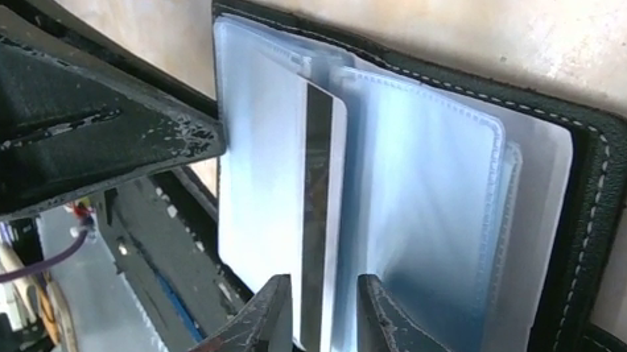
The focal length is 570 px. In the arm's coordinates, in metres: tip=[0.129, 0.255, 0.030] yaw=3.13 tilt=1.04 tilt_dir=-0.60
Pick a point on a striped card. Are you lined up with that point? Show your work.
Striped card: at (318, 177)
Spot straight below the gripper: (356, 274)
Gap right in the image ≈ -0.014 m
Gap up in the image ≈ 0.024 m
Image right, in the arm's axes = (cos(yaw), sin(yaw)) = (cos(3.13), sin(3.13)) = (-1.000, 0.012)
Image up, in the arm's axes = (-sin(yaw), cos(yaw)) = (-0.012, -1.000)
Move = gap right * image right + gap up * image up = -0.014 * (-1.000, 0.012) + 0.024 * (-0.012, -1.000) = (0.014, -0.024) m
Target = tip + move = (0.129, 0.255) + (0.014, -0.024) = (0.143, 0.231) m
Distance to move = sqrt(0.014^2 + (-0.024)^2) = 0.028 m
Lined up (within 0.02 m)? 0.028 >= 0.02, so no
